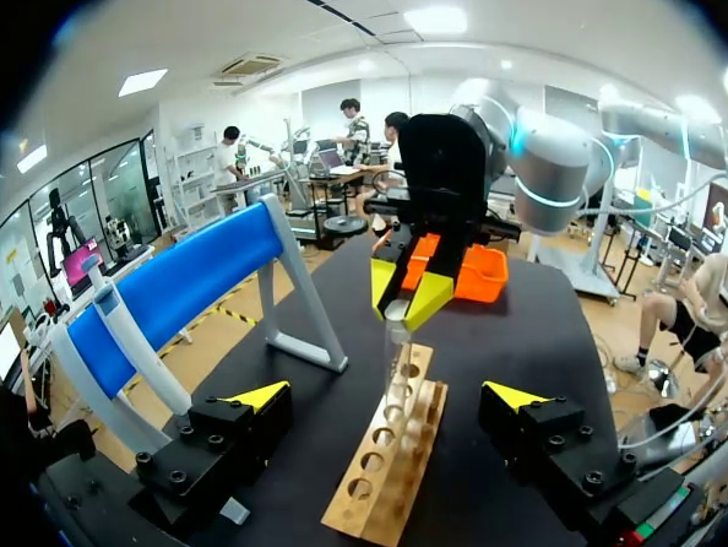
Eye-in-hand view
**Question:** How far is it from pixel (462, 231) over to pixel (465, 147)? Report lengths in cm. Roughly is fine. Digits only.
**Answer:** 7

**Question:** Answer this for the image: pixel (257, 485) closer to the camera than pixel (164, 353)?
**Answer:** Yep

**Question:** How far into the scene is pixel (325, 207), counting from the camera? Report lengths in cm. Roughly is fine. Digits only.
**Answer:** 278

